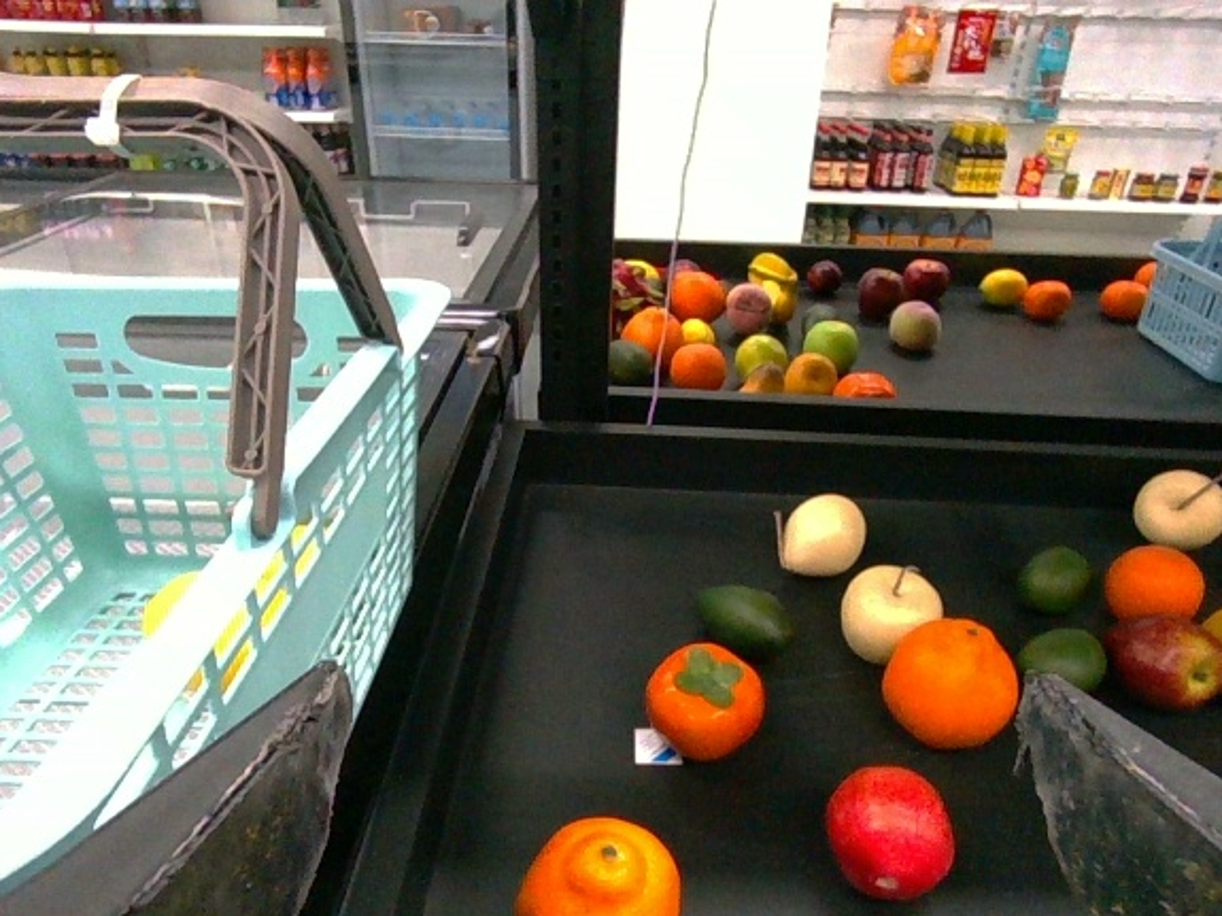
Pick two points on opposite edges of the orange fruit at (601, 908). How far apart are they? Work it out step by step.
Real size ≈ 9.2 cm
Endpoints: (515, 908), (679, 908)
Size in the image = 679 - 515 = 164 px
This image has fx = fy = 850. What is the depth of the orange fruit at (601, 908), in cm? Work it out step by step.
Distance from the camera = focal length · real size / size in the image = 850 · 9.2 / 164 = 47.7 cm
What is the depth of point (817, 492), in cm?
97.8
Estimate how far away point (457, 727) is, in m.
0.624
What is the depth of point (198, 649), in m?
0.218
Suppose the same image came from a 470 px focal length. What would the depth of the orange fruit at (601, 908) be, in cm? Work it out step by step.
Distance from the camera = focal length · real size / size in the image = 470 · 9.2 / 164 = 26.4 cm
